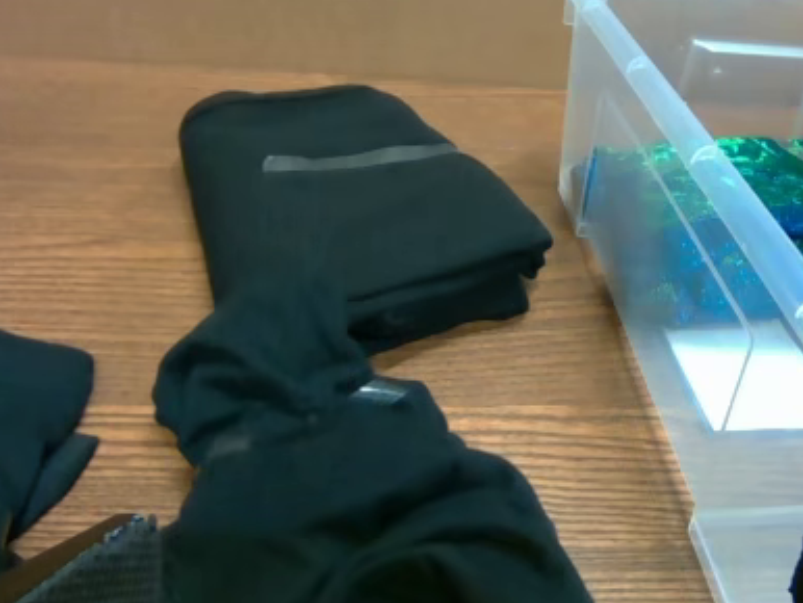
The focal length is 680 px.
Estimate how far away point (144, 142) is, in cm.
45.6
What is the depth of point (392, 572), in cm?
19.3
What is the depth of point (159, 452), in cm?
27.5
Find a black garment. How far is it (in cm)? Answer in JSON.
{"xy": [427, 240], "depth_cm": 32.1}
